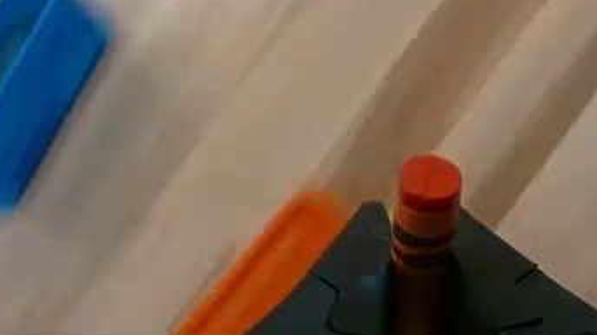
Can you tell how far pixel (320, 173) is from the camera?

287 millimetres.

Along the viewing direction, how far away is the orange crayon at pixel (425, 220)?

77 millimetres.

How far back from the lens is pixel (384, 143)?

277 millimetres.

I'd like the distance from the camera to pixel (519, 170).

253 millimetres.

